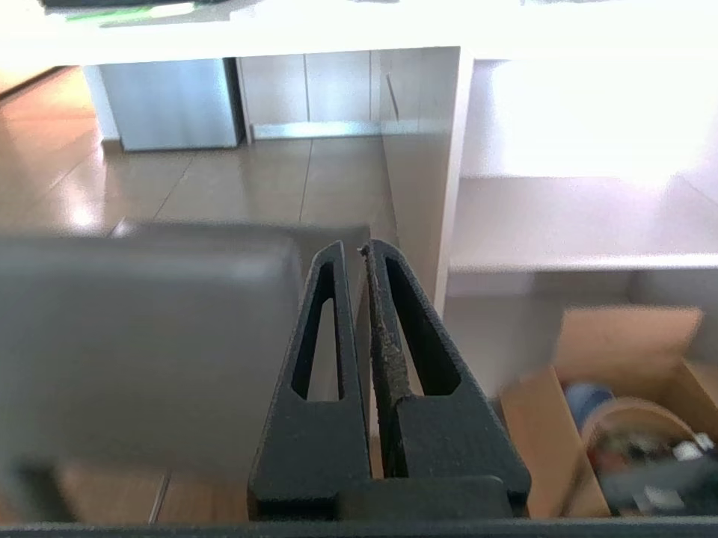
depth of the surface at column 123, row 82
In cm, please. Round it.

Approx. 214 cm.

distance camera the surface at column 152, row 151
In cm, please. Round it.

Approx. 231 cm.

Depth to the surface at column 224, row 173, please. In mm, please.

Approx. 2109 mm.

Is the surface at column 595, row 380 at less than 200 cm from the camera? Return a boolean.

True

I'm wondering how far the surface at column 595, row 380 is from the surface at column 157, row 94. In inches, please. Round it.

Approx. 83 in.

